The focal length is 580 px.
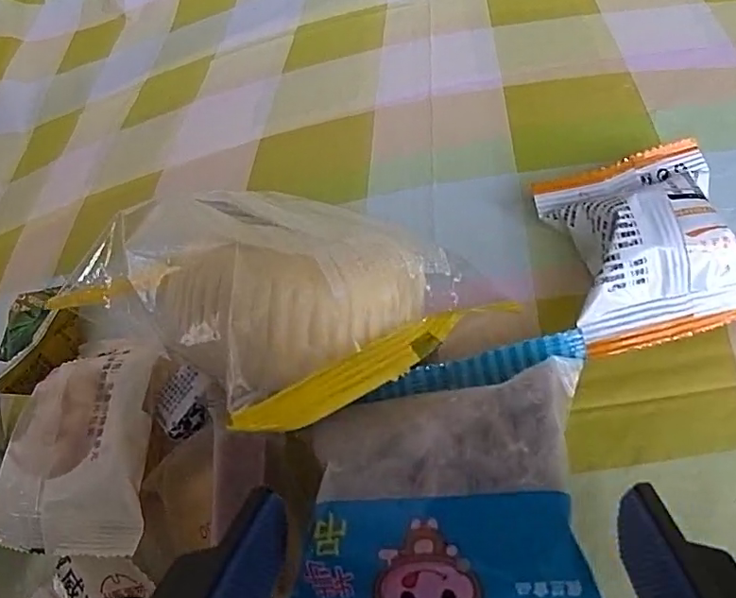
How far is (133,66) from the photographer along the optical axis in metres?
0.379

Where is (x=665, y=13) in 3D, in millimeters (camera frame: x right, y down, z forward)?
(140, -146, 236)

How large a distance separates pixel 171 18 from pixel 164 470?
0.371 meters

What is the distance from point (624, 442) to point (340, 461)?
0.248ft

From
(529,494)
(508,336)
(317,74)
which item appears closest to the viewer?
(529,494)

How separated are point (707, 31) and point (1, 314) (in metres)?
0.385

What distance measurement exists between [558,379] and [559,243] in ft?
0.203

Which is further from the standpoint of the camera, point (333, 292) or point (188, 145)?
point (188, 145)

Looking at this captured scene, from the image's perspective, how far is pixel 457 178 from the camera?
21.2 centimetres

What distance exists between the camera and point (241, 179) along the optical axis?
0.254 m

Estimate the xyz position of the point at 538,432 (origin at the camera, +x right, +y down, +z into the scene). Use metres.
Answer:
(0.036, 0.029, 0.119)

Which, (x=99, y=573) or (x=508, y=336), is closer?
(x=99, y=573)

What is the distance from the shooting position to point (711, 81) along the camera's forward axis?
0.670 ft

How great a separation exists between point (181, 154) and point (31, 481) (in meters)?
0.188

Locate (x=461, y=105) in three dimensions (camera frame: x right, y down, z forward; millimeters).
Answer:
(38, -83, 237)

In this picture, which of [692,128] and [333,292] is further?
[692,128]

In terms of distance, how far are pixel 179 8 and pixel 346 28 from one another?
0.594ft

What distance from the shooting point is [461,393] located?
0.435 ft

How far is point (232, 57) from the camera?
33.2 centimetres

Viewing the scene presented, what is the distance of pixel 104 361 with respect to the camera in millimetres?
168

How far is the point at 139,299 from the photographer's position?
148mm

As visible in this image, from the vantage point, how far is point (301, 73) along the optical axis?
0.293 m

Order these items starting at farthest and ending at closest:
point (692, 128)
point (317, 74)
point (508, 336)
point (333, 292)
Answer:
point (317, 74) > point (692, 128) > point (508, 336) > point (333, 292)
